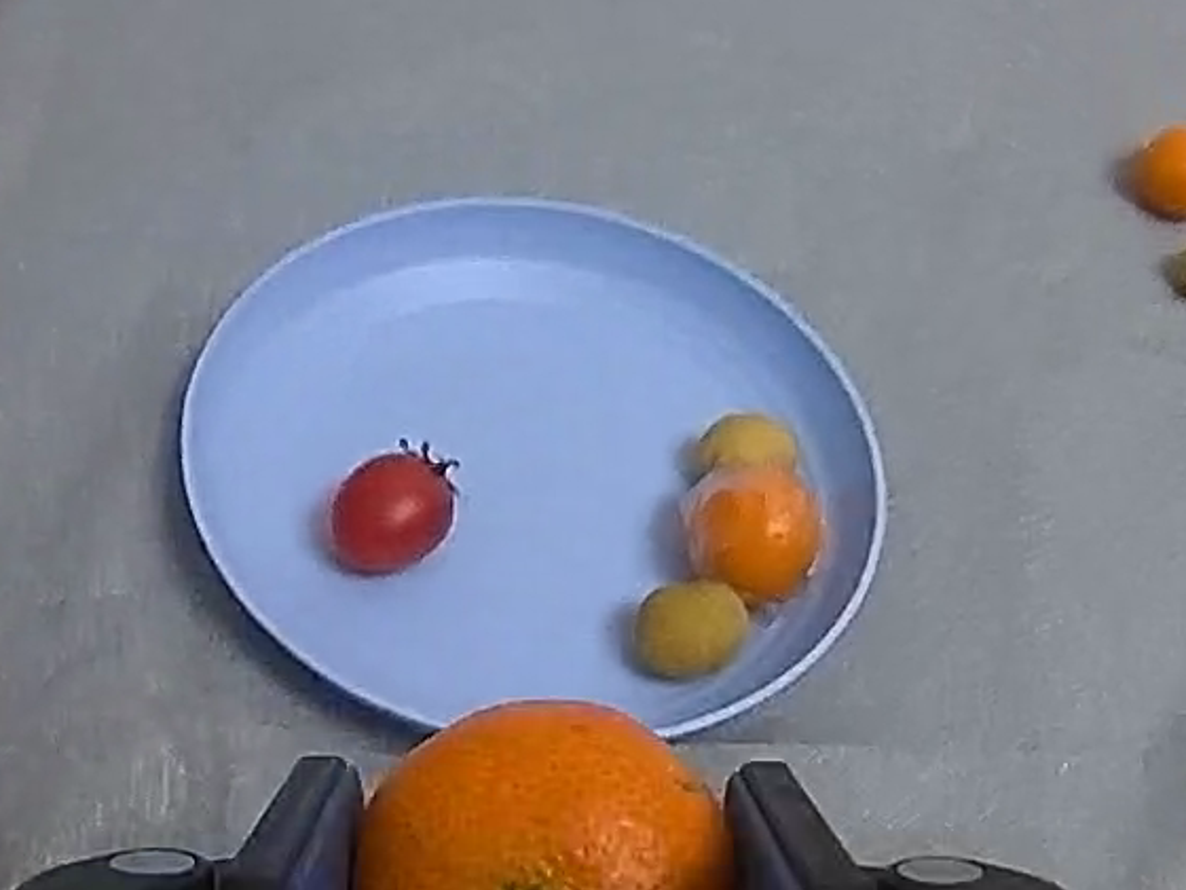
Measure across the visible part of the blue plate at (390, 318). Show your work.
Real size ~ 19.7 cm
Edges: (178, 462), (884, 473)
Size in pixels = sqrt((884 - 178)**2 + (473 - 462)**2) = 706 px
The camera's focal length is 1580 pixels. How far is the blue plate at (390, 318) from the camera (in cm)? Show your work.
Distance = focal length * real size / size in pixels = 1580 * 19.7 / 706 = 44.1 cm
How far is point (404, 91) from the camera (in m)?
0.568
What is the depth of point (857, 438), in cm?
45.0
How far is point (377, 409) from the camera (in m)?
0.455
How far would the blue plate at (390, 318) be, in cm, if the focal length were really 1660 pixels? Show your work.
Distance = focal length * real size / size in pixels = 1660 * 19.7 / 706 = 46.3 cm
